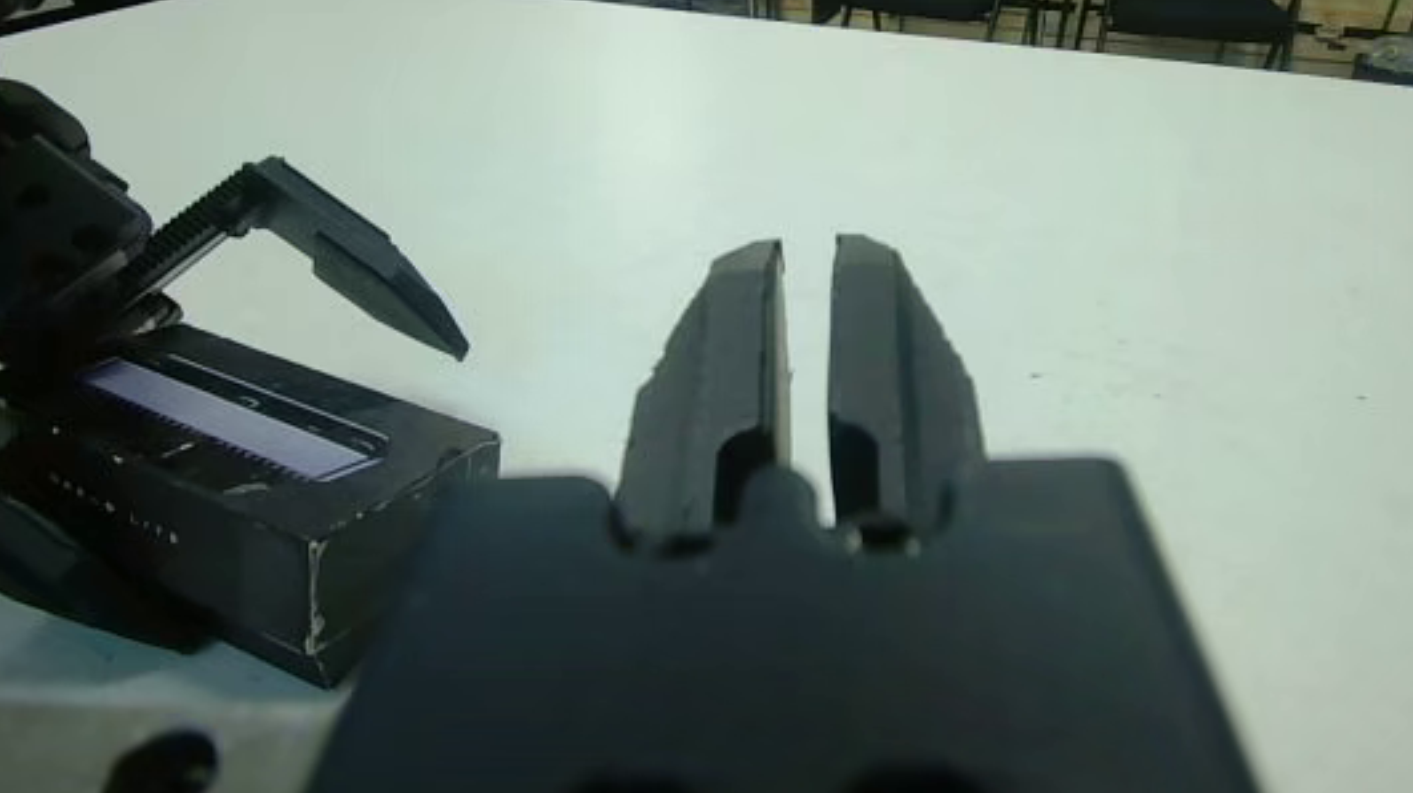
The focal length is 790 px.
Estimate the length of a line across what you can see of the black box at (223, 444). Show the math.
Actual size: about 5.9 cm
Endpoints: (173, 591), (256, 352)
Size in the image = sqrt((256 - 173)^2 + (591 - 352)^2) = 253 px
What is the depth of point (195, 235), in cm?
20.8
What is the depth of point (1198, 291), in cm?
31.2
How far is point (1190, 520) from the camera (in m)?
0.212
